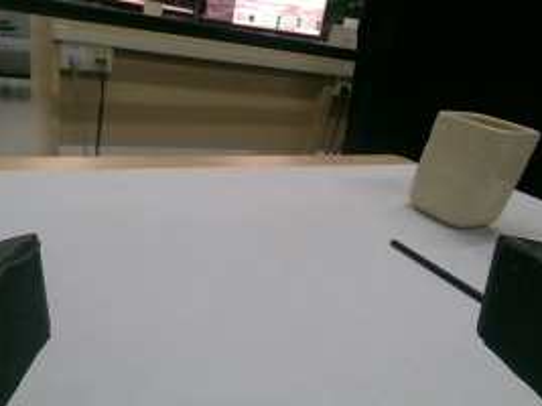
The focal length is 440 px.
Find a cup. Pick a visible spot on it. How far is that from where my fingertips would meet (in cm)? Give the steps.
Where the fingertips would meet: pixel (256, 251), depth ≈ 11.2 cm
Cup: pixel (471, 169), depth ≈ 43.8 cm
Ahead = object depth − fingertip depth = 43.8 − 11.2 = 32.6 cm
Right of the fingertips ≈ 24.5 cm
Down from the fingertips ≈ -7.6 cm
Total distance = √(ahead² + right² + down²) = √(32.6² + 24.5² + (-7.6)²) = 41.5 cm
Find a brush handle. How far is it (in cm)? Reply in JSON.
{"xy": [437, 271], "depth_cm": 37.4}
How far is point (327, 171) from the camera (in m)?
0.577
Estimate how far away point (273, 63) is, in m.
1.681
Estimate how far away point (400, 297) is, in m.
0.327
